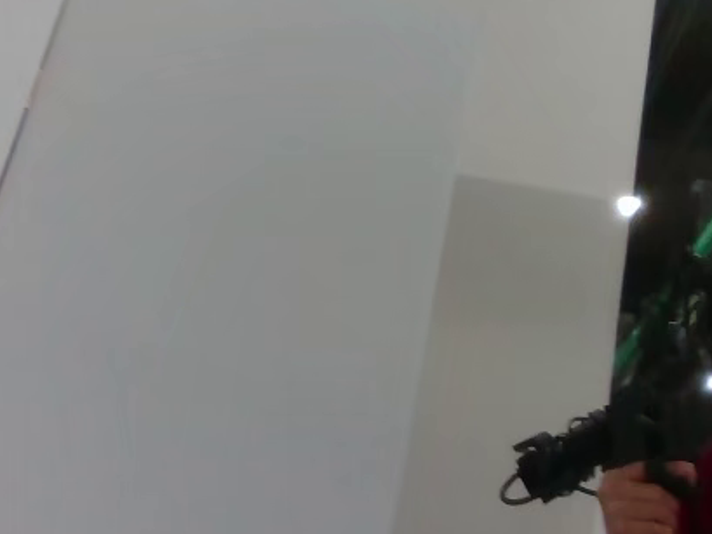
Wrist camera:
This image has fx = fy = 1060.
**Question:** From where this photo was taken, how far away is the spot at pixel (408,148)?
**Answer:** Depth: 39.3 inches.

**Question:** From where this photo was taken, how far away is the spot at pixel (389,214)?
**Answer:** Depth: 38.2 inches.

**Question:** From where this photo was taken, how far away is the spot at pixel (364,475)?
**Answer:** Depth: 34.6 inches.

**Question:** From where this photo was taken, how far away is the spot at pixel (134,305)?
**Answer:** Depth: 35.4 inches.

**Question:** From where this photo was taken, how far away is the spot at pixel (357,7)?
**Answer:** Depth: 41.3 inches.

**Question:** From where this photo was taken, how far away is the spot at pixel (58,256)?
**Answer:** Depth: 35.7 inches.

